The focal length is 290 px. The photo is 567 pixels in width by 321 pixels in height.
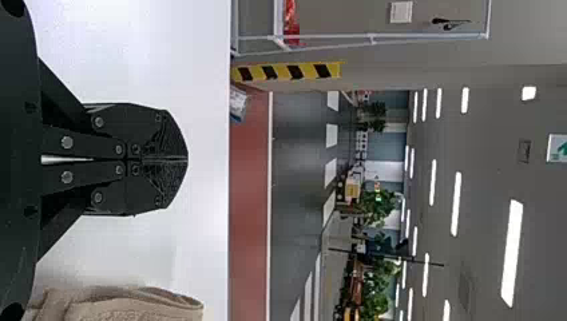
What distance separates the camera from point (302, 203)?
473.8 cm

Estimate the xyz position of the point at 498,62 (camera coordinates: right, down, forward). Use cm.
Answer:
(120.7, -54.7, 161.3)

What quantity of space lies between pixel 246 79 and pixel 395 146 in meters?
10.508

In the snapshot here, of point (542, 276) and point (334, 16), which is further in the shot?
point (542, 276)

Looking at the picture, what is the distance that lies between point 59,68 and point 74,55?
18 mm

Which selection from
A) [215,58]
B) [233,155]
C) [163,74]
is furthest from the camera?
[233,155]

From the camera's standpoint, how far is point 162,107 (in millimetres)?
340

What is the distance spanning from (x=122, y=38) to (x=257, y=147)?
2.591 meters

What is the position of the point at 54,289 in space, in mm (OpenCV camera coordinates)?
(-187, 106, 234)

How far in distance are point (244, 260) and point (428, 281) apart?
23.089ft

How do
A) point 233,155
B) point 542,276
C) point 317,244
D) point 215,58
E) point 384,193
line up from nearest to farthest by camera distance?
point 215,58 → point 233,155 → point 542,276 → point 317,244 → point 384,193

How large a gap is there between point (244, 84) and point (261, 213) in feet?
4.360

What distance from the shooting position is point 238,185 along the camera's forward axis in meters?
2.516

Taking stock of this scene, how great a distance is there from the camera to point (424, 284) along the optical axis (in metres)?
8.120

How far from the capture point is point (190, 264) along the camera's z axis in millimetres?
417

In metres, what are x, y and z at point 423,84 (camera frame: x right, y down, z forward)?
(1.097, -0.585, 2.266)

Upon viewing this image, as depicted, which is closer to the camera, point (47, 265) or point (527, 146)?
point (47, 265)

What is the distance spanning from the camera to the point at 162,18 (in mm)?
331

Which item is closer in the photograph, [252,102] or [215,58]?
[215,58]

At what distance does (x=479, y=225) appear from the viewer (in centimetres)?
454.2

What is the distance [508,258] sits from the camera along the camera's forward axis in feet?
11.309

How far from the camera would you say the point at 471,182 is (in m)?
5.021

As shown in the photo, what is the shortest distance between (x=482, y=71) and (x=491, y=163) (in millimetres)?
3135
